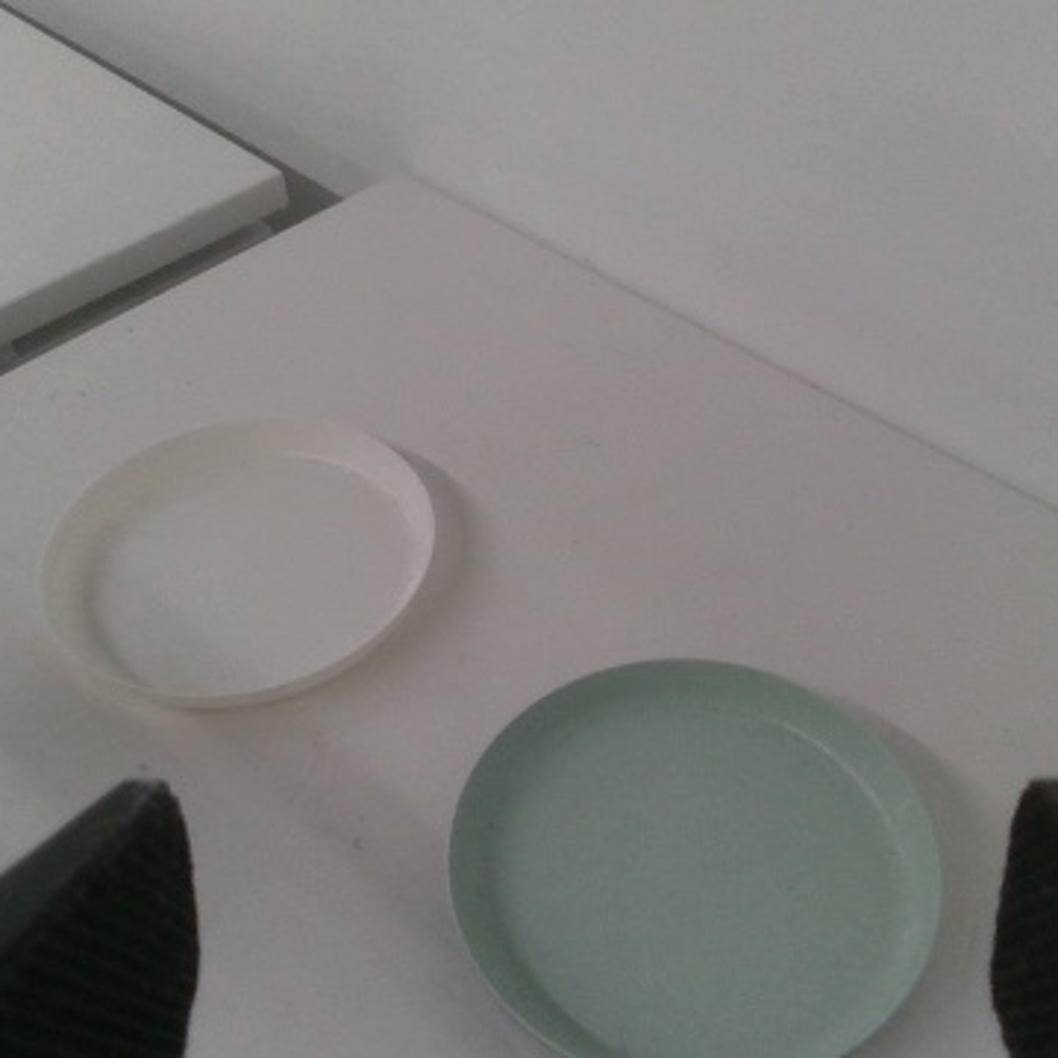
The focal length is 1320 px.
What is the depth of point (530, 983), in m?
0.486
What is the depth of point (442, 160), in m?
0.876
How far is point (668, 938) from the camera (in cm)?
50.1
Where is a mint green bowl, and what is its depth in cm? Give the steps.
Position in the image: (695, 856)
Edges: (451, 859), (938, 859)
Span in pixels = 938 − 451 = 487 px
True span ≈ 18.8 cm
Distance from the camera = focal length × true span / span in pixels = 1320 × 18.8 / 487 = 51.0 cm
